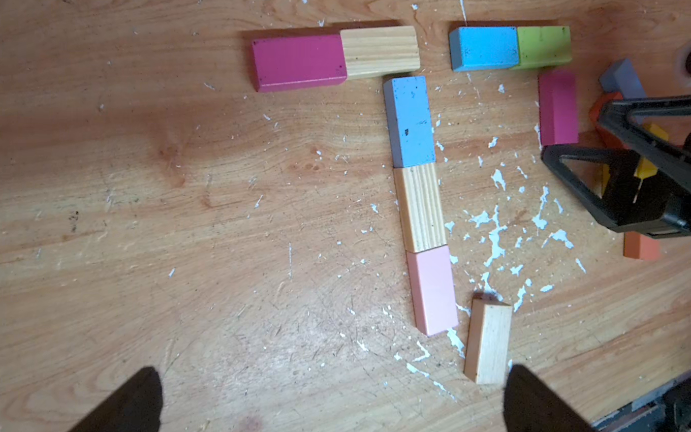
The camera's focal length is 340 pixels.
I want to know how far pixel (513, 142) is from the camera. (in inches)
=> Around 11.9 in.
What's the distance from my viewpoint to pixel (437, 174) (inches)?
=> It's about 10.9 in away.
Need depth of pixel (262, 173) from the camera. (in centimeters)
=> 22.5 cm, roughly.
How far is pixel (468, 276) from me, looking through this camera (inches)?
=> Around 11.5 in.
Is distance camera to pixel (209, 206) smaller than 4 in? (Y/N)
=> N
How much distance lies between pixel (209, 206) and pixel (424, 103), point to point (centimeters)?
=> Roughly 16.6 cm.
